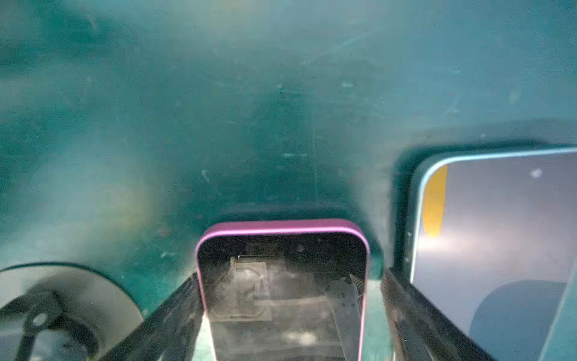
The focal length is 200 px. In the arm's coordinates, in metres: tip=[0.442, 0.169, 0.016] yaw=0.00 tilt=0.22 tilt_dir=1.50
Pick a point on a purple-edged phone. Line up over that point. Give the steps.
Purple-edged phone: at (283, 280)
Where the gripper would land: (287, 281)
Error right in the picture ≈ -0.002 m
Error up in the picture ≈ 0.007 m
Picture right, in the arm's axes = (cos(yaw), sin(yaw)) = (cos(0.00), sin(0.00)) = (1.000, 0.000)
Picture up, in the arm's axes = (-sin(yaw), cos(yaw)) = (0.000, 1.000)
Move = error right × picture right + error up × picture up = -0.002 × (1.000, 0.000) + 0.007 × (0.000, 1.000) = (-0.002, 0.007) m
New position = tip + move = (0.442, 0.169) + (-0.002, 0.007) = (0.440, 0.176) m
Length of the move = √((-0.002)² + 0.007²) = 0.007 m
Lined up before the move (within 0.02 m)? 0.007 < 0.02, so yes
